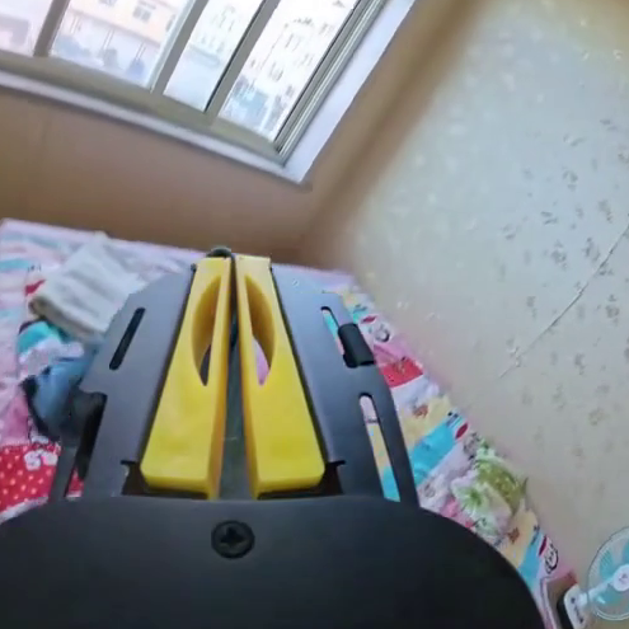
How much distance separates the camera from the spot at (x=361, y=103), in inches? 76.1 inches
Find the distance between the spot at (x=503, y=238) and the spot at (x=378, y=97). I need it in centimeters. 111.5 centimeters
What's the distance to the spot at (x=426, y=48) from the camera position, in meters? 1.878 meters
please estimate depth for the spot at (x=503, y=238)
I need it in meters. 1.756 meters
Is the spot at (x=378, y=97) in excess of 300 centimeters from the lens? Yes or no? no
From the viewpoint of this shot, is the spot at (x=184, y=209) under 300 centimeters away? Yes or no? yes
